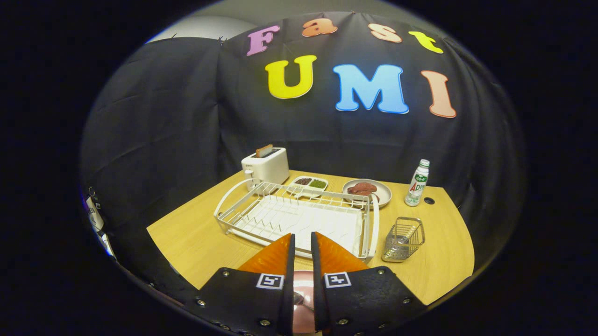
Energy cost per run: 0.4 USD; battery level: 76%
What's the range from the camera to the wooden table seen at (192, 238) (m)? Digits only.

0.337

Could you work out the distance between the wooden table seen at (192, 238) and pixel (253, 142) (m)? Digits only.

0.722

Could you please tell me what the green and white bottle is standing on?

The wooden table

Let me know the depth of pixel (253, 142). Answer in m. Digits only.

0.898

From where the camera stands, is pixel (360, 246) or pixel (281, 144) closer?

pixel (360, 246)

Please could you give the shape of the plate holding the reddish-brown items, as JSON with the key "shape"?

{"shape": "round"}

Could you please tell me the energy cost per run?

0.4 USD

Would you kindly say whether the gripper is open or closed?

The gripper is open, with a gap between its two orange fingers.

